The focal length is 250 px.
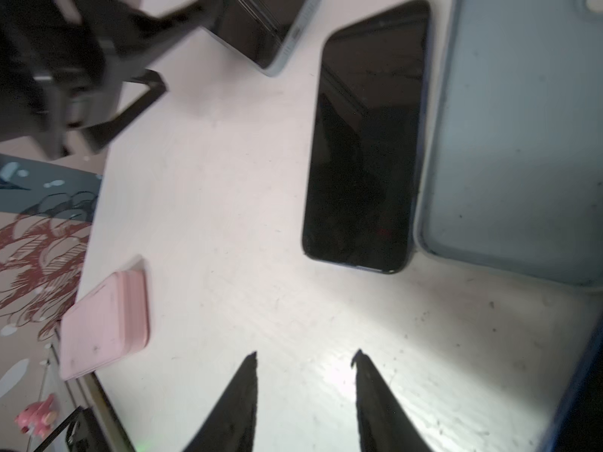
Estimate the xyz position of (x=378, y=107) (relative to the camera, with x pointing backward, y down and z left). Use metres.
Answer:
(-0.151, -0.066, -0.046)

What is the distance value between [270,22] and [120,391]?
41.5 cm

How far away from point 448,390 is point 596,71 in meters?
0.15

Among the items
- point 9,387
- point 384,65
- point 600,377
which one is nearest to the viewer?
point 600,377

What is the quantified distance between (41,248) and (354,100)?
57.8 cm

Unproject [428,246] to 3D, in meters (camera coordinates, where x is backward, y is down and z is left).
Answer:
(-0.134, 0.010, -0.068)

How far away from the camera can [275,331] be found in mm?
189

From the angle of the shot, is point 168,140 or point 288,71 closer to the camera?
point 288,71

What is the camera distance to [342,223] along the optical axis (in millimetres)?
158

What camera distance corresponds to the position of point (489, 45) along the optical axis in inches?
5.02

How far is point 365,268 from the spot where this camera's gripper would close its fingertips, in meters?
0.07

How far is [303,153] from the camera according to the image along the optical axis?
7.50 inches

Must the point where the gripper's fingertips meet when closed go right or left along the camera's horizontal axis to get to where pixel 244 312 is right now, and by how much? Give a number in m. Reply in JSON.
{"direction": "left", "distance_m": 0.049}

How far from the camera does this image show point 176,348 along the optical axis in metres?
0.26

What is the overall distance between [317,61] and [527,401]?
0.22 metres

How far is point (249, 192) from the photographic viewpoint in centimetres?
22.0

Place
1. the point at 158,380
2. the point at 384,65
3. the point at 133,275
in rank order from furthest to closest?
the point at 133,275
the point at 158,380
the point at 384,65

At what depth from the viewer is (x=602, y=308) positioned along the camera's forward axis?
0.316 feet

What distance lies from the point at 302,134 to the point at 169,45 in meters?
0.10

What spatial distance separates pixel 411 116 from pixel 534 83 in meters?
0.05

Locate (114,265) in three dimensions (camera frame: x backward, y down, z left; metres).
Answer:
(-0.367, 0.053, 0.266)

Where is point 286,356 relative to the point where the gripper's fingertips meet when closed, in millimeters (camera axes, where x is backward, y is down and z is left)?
(-85, 36, 13)

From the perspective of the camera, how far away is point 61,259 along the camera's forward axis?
1.559 feet

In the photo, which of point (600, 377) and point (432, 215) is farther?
point (432, 215)

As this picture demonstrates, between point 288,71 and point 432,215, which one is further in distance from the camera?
point 288,71

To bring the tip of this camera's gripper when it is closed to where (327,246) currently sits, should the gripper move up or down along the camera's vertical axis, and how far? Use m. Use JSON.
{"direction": "up", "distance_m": 0.038}

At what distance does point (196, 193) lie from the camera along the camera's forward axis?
267 millimetres
